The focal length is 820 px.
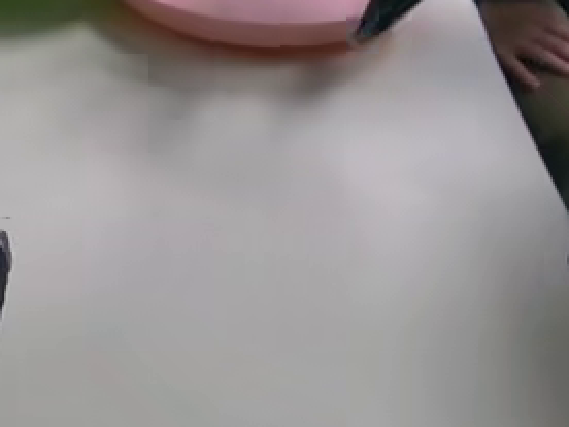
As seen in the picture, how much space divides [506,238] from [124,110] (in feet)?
0.585

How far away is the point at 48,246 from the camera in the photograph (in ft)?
0.983

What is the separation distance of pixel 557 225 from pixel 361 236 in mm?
84

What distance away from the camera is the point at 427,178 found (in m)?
0.360

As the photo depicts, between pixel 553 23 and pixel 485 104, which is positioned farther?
pixel 553 23

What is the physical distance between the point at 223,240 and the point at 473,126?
0.150m

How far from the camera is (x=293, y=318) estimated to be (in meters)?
0.284

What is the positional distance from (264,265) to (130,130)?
0.104m

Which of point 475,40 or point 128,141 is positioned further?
point 475,40

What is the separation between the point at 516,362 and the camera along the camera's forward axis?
279 millimetres

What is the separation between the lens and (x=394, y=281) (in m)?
0.305

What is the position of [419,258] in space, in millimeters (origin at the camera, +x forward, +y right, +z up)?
(317, 51, -17)

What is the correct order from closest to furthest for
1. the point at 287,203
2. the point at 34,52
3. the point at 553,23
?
the point at 287,203 → the point at 34,52 → the point at 553,23

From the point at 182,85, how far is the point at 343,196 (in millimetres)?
109

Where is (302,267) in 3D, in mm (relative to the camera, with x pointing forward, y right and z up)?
(306, 6, -20)

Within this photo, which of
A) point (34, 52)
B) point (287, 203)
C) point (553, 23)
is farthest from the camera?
point (553, 23)

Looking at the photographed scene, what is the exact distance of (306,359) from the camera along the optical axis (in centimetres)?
27.0

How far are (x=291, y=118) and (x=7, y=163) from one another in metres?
0.133

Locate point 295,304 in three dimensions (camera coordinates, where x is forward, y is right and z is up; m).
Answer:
(0.290, 0.004, -0.032)

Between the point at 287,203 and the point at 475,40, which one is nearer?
the point at 287,203

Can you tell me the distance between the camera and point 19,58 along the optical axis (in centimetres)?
40.4

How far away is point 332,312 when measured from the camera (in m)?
0.289

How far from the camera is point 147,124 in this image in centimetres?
37.0
